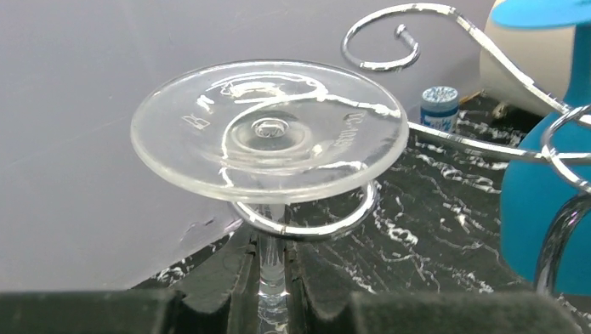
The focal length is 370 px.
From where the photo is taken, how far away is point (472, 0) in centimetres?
70.6

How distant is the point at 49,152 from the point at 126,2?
191 millimetres

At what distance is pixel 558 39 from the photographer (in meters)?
0.521

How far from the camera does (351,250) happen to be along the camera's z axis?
19.96 inches

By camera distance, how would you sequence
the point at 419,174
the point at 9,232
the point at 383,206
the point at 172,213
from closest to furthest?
the point at 9,232 → the point at 172,213 → the point at 383,206 → the point at 419,174

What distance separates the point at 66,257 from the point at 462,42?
2.537ft

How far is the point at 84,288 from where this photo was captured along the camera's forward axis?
19.24 inches

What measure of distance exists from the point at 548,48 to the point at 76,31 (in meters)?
0.607

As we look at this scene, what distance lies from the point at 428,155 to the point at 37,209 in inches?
23.28

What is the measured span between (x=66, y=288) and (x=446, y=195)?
1.842 feet

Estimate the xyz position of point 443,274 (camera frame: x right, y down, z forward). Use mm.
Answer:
(181, 132, 451)

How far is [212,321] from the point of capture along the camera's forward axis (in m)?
0.043

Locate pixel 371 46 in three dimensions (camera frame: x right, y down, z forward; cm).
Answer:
(12.4, -19.8, 62.1)

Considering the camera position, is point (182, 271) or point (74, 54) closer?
point (74, 54)

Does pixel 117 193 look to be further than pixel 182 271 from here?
No

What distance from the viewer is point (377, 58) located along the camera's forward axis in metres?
0.643

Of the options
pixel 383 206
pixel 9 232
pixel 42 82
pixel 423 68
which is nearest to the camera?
pixel 42 82

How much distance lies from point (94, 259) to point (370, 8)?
55.5 cm

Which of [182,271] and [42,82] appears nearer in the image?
[42,82]

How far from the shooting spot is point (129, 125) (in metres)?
0.449

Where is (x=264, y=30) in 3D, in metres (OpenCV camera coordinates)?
(-0.042, -0.185, 0.505)

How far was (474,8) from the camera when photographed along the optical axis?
717 mm

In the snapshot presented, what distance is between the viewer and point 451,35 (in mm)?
717
